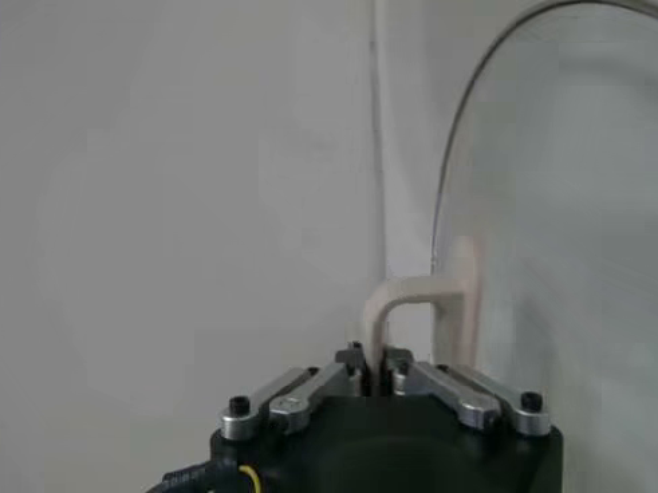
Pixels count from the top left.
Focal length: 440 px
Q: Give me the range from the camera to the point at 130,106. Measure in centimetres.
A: 48.5cm
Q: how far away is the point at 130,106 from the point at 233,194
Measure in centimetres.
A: 14.3cm
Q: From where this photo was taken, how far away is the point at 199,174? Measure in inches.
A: 20.2in
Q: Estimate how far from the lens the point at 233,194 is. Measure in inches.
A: 20.7in
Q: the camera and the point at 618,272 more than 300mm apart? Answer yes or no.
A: No
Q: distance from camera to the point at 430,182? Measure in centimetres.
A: 35.4cm
